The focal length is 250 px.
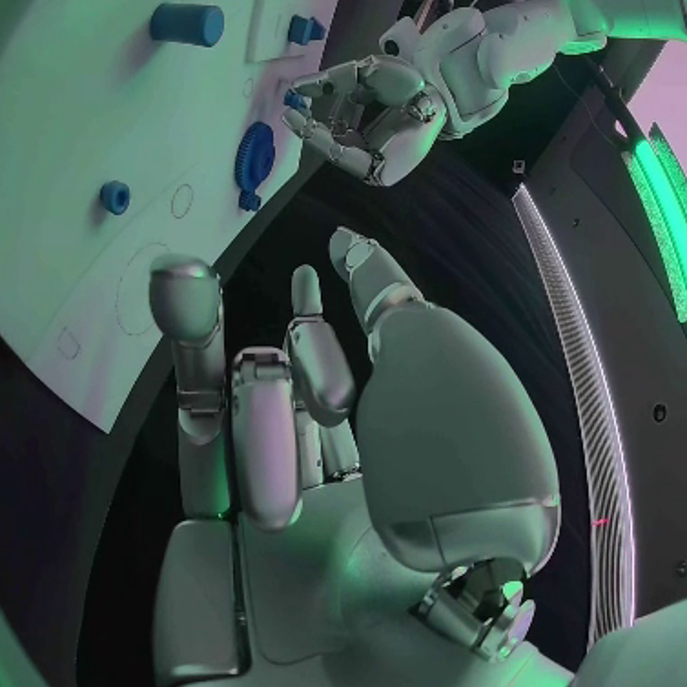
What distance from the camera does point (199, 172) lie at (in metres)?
0.162

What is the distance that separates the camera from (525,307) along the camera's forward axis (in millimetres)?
1379

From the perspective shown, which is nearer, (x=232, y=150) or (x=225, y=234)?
(x=232, y=150)

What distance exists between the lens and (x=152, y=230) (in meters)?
0.140

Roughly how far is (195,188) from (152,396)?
179mm

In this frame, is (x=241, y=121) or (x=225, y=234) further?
(x=225, y=234)

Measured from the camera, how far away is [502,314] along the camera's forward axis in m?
1.185

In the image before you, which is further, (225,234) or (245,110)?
(225,234)

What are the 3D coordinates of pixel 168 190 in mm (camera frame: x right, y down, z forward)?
(-129, -87, 139)

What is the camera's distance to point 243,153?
19.9 cm

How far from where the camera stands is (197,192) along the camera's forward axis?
17.2 cm

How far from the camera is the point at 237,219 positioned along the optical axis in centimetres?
26.2

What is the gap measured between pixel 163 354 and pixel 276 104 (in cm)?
24.7

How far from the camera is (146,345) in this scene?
178mm

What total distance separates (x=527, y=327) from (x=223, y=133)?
168.5cm

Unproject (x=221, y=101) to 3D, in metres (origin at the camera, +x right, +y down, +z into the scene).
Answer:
(-0.099, -0.150, 0.142)

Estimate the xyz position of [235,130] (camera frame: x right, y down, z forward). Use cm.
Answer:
(-10.1, -15.4, 17.8)

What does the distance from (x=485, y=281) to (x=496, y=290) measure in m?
0.099

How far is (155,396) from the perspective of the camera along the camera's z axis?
8.93 inches

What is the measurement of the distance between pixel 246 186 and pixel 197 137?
85mm

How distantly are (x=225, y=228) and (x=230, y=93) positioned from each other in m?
0.119
